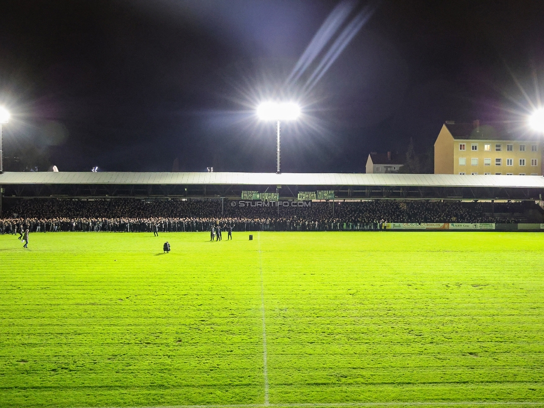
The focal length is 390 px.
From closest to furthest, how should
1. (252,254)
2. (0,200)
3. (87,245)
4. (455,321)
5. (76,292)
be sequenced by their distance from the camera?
(455,321) < (76,292) < (252,254) < (87,245) < (0,200)

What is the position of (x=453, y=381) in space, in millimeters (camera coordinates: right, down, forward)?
(2871, 2798, 6103)

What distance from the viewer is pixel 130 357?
22.8 feet

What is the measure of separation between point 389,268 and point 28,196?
139ft

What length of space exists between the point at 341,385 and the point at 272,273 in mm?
8871

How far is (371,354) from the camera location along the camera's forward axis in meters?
7.13

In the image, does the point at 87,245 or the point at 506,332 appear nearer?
the point at 506,332

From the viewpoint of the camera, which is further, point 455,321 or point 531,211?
point 531,211

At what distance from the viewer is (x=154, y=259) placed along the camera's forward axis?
60.9 feet

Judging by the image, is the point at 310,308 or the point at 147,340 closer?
the point at 147,340

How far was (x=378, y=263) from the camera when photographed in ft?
56.8

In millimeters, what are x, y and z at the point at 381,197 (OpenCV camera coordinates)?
(12769, -756, 44979)

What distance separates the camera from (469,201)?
47.3m

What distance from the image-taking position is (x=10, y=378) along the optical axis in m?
6.13

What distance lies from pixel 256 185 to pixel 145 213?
1271 cm

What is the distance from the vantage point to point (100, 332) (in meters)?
8.22

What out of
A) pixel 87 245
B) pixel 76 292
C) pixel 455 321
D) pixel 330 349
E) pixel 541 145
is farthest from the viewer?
pixel 541 145

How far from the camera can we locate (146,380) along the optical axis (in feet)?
20.0

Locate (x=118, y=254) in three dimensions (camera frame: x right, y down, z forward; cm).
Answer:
(-797, 264, 2013)

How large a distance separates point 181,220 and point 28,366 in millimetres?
31391

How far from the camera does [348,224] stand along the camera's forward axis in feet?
134

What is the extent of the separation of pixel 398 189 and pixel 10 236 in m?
39.3

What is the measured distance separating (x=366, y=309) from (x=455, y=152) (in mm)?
56307
